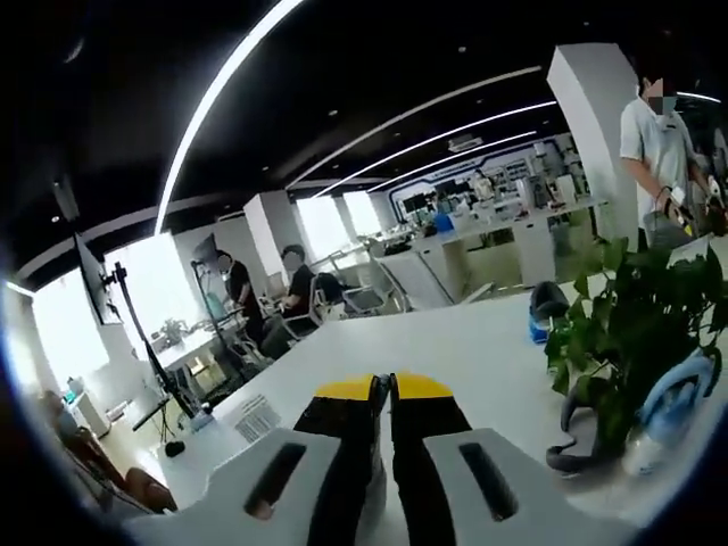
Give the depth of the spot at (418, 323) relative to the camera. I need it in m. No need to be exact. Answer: Around 1.0 m
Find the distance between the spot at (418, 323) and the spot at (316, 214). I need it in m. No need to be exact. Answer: Around 5.0 m
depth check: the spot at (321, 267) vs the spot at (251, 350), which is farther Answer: The spot at (321, 267)
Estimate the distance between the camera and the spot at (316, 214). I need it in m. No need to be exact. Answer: Around 5.5 m
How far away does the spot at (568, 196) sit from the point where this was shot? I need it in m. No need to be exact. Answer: Around 2.1 m
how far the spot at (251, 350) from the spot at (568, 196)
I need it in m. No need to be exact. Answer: Around 4.1 m
